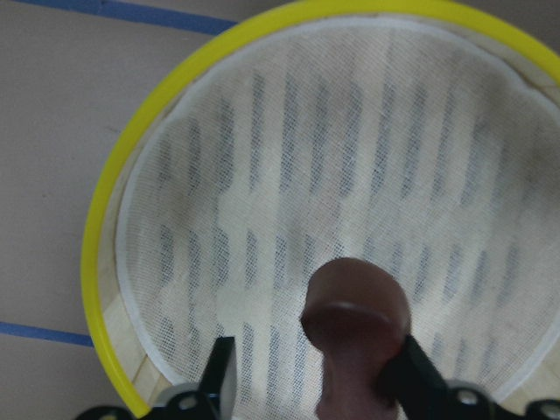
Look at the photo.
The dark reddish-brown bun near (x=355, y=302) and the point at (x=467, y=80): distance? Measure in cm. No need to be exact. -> 10 cm
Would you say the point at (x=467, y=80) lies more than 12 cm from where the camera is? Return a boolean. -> true
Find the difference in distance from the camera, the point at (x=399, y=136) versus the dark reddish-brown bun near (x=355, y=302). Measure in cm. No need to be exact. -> 4 cm
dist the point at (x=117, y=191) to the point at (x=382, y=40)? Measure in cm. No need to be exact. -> 12 cm
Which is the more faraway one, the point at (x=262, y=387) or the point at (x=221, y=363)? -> the point at (x=262, y=387)
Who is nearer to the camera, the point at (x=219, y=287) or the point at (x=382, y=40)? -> the point at (x=382, y=40)
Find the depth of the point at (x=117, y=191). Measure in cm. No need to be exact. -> 16 cm
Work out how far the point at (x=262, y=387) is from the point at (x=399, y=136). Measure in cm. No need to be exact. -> 15 cm
